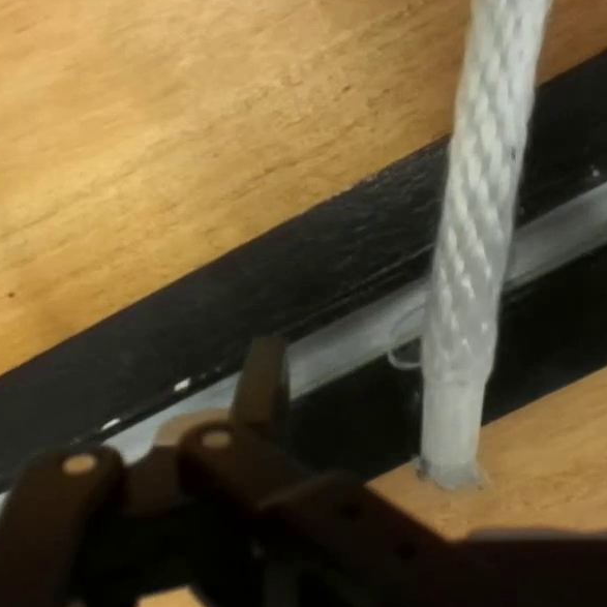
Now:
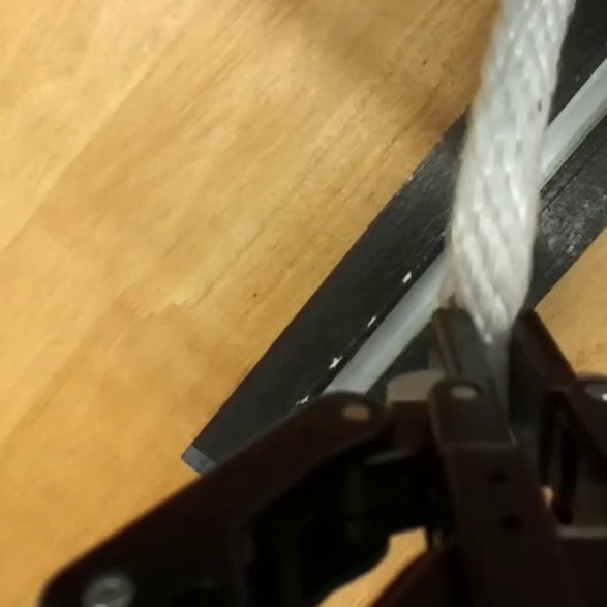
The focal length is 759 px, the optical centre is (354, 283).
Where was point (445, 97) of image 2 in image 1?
[356, 144]
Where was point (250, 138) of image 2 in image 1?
[80, 86]
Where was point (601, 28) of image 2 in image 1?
[584, 155]
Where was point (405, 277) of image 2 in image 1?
[180, 382]
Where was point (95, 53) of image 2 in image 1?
out of view
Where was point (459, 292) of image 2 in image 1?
moved
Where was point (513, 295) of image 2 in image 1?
moved
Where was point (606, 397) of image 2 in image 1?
on the gripper
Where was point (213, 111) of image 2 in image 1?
[43, 28]
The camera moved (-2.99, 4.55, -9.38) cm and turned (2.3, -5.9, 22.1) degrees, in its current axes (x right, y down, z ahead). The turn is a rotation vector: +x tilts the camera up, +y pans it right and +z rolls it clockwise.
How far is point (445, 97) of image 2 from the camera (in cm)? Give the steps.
Match in image 1: (356, 144)
Lens distortion: small
Without the rotation = (356, 144) rotated by (-2.3, 5.9, -22.1) degrees = (386, 169)
Shift in y = 169 - 97 = 72 px
Pixels from centre = 169 - 283 = -114 px
Depth = (focal length * move down - pixels from centre * move ahead) / shift = (759 * 4.55 - (-114) * (-9.38)) / 72 = (3453.45 - 1069.32) / 72 = 2384.13 / 72 = 33.1 cm
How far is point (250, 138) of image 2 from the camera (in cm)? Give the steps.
Match in image 1: (80, 86)
Lens distortion: small
Without the rotation = (80, 86) rotated by (-2.3, 5.9, -22.1) degrees = (120, 221)
Shift in x = 120 - 250 = -130 px
Pixels from centre = 120 - 354 = -234 px
Depth = (focal length * move right - pixels from centre * move ahead) / shift = (759 * (-2.99) - (-234) * (-9.38)) / (-130) = (-2269.41 - 2194.92) / (-130) = -4464.33 / (-130) = 34.3 cm
